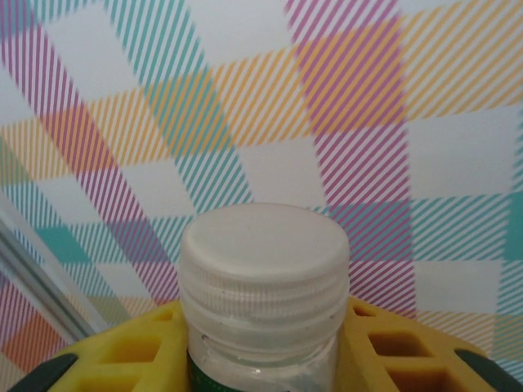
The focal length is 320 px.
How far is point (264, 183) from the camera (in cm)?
37.7
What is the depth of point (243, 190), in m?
0.391
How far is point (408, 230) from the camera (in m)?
0.358
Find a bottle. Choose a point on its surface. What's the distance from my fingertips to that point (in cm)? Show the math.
Where the fingertips would meet: at (262, 318), depth ≈ 9.3 cm
Bottle: at (264, 267), depth ≈ 6.3 cm
Forward = object depth - fingertip depth = 6.3 - 9.3 = -3.0 cm
Right of the fingertips ≈ 0.0 cm
Down from the fingertips ≈ -2.1 cm
Total distance = sqrt(forward^2 + right^2 + down^2) = sqrt((-3.0)^2 + 0.0^2 + (-2.1)^2) = 3.7 cm
